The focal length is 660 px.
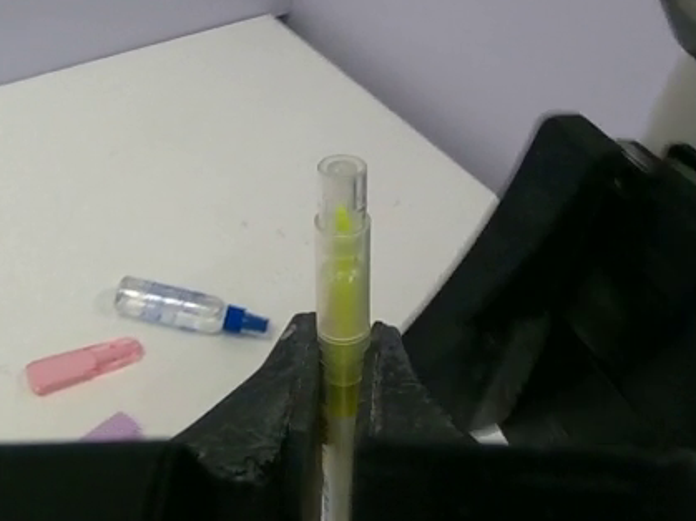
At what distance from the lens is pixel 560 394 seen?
16.6 cm

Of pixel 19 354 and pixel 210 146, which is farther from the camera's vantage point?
pixel 210 146

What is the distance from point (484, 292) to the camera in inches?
5.96

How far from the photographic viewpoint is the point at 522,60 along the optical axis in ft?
2.414

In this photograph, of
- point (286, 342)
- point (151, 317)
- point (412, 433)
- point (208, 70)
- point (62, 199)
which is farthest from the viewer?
point (208, 70)

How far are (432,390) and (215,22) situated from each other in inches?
32.18

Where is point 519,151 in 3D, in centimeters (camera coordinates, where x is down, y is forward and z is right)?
(-13.3, 79.3, 21.0)

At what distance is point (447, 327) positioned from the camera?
15.5cm

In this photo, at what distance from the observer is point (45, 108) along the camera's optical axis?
705mm

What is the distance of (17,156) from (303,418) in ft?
2.165

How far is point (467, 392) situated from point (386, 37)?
0.762 meters

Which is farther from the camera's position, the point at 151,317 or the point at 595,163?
the point at 151,317

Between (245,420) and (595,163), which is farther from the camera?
(595,163)

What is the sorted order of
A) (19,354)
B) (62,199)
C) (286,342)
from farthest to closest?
(62,199) > (19,354) > (286,342)

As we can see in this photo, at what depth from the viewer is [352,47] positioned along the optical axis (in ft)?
2.971

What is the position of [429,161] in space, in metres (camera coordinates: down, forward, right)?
(-0.122, 0.804, 0.101)

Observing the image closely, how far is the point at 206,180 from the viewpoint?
0.694 meters

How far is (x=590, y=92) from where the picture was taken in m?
0.696

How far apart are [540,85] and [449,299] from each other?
0.642m

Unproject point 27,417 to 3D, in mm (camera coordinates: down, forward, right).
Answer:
(117, 490, -237)

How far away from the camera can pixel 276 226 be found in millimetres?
675

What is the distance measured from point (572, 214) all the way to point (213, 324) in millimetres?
457

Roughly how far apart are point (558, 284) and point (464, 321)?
2.6 centimetres
